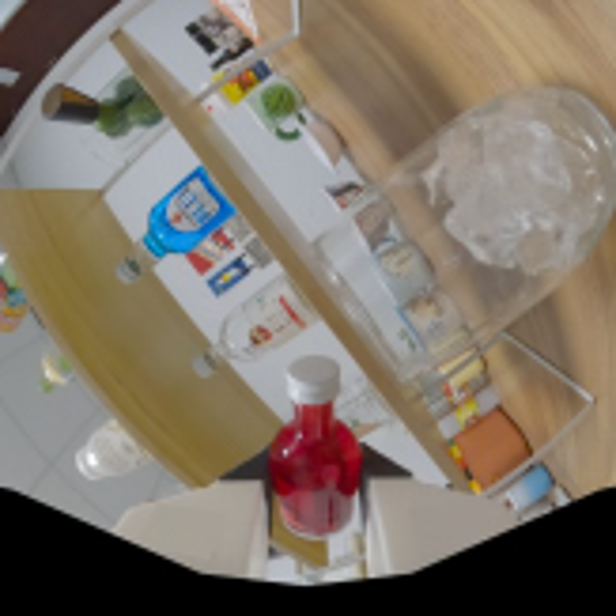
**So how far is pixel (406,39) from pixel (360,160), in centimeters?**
37 cm

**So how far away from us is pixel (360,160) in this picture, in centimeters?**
53 cm

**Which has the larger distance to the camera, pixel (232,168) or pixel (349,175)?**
pixel (349,175)

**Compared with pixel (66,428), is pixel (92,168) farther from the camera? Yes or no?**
yes

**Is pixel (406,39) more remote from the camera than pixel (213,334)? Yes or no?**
no

